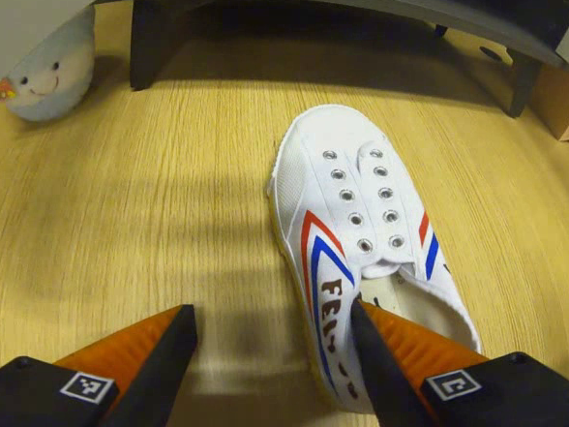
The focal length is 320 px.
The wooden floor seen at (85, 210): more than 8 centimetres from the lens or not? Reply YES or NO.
YES.

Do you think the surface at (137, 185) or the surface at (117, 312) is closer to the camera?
The surface at (117, 312).

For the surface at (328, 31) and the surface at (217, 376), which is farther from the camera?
The surface at (328, 31).

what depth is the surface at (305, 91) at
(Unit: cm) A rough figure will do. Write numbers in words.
Twenty-eight centimetres.

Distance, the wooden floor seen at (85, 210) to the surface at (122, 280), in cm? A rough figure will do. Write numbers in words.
Seven centimetres.

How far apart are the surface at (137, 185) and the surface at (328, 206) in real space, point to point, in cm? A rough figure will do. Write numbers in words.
Fourteen centimetres.

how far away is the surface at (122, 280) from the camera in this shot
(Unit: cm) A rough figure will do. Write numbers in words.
Eighteen centimetres.

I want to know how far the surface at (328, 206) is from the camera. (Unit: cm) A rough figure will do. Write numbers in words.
Eighteen centimetres.

